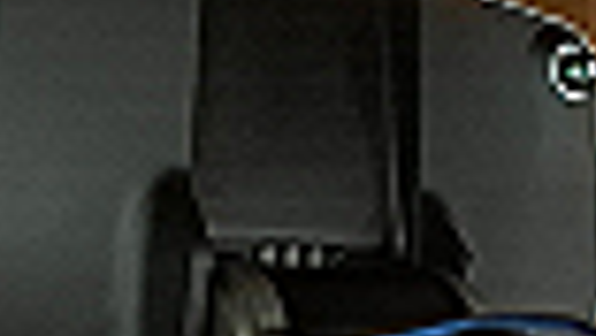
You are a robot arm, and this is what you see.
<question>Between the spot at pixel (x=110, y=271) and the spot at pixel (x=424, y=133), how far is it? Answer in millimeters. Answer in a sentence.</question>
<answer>A straight line from the spot at pixel (x=424, y=133) to the spot at pixel (x=110, y=271) would be 264 mm long.</answer>
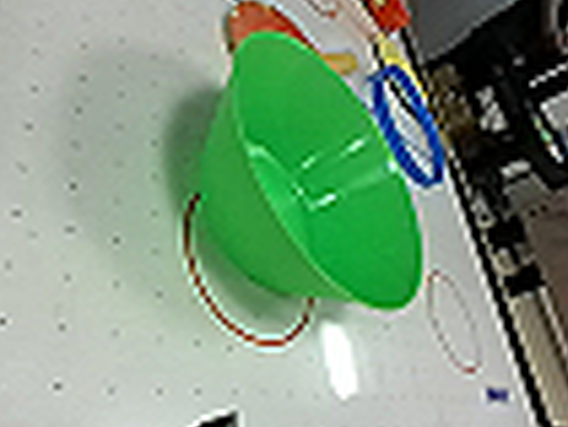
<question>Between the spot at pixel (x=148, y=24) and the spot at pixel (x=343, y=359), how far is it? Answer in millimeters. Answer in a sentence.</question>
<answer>A straight line from the spot at pixel (x=343, y=359) to the spot at pixel (x=148, y=24) would be 286 mm long.</answer>
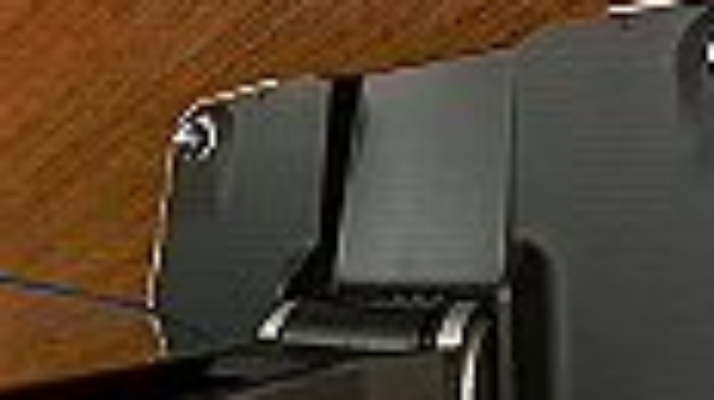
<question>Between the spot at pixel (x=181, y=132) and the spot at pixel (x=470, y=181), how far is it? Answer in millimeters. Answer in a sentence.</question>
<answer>A straight line from the spot at pixel (x=470, y=181) to the spot at pixel (x=181, y=132) would be 350 mm long.</answer>
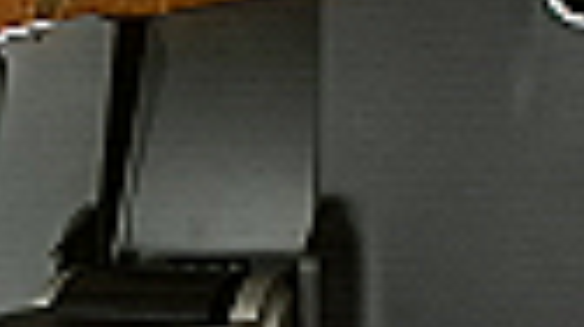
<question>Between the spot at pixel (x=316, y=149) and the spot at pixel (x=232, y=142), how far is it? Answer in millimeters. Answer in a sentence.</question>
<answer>A straight line from the spot at pixel (x=232, y=142) to the spot at pixel (x=316, y=149) would be 75 mm long.</answer>
